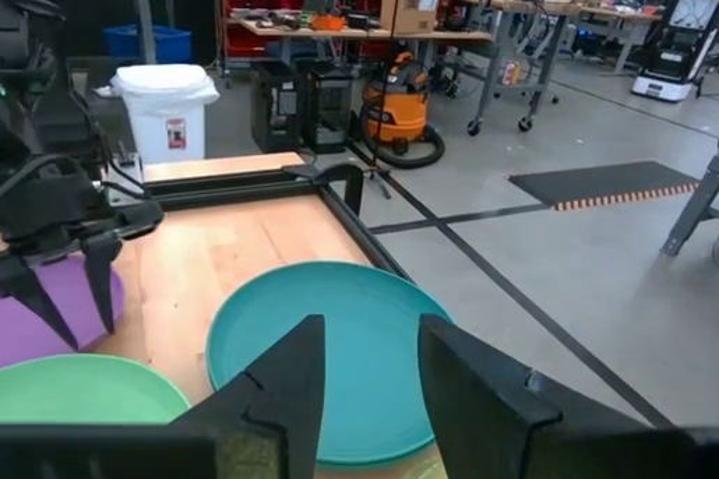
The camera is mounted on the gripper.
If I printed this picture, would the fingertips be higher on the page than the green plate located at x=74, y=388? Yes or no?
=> yes
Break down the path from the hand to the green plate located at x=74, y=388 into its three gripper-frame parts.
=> left: 23.5 centimetres, then down: 19.6 centimetres, then forward: 23.5 centimetres
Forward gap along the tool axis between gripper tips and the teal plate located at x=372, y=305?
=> 35.5 centimetres
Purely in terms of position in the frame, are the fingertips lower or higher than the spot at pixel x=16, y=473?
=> higher
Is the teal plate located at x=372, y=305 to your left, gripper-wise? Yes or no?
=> no
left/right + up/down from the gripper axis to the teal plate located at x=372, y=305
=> right: 4.0 centimetres, then down: 17.3 centimetres
